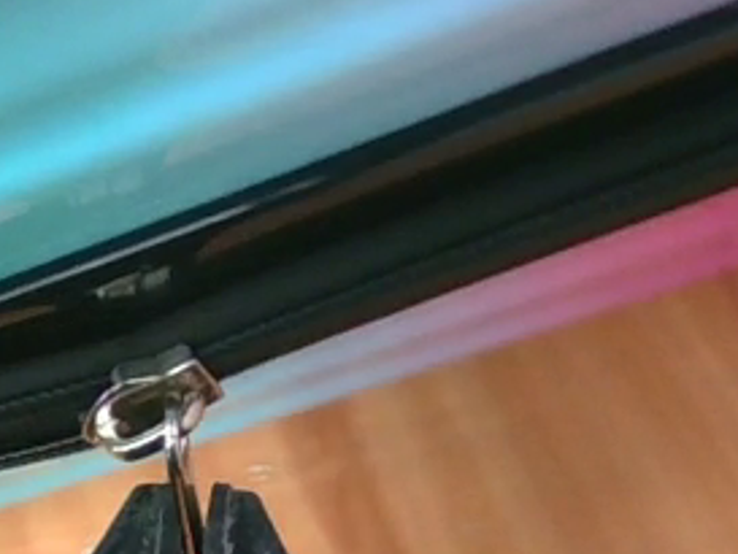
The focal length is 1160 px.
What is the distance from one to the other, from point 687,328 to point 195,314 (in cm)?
14.4

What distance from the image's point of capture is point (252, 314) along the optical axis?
122mm

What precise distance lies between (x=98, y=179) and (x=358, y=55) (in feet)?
0.085

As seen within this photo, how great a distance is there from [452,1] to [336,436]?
150 mm

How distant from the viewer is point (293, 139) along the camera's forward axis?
0.363ft

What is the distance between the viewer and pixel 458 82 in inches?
4.41

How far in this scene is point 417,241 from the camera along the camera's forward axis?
0.121 meters

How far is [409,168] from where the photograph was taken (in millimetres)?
115

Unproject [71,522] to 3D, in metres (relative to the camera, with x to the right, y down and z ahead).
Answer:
(-0.065, 0.053, 0.242)

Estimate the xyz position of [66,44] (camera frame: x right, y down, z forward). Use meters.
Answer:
(-0.025, -0.019, 0.094)

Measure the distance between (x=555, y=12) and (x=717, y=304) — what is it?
0.145 meters

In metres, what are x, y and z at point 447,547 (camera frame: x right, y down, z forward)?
(0.015, 0.054, 0.233)

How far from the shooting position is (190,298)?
0.119 meters

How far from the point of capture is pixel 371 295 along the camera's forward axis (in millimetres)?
122

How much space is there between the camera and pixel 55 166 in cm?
10.3

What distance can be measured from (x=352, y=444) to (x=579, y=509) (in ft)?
0.152

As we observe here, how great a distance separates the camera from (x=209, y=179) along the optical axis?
0.111 metres
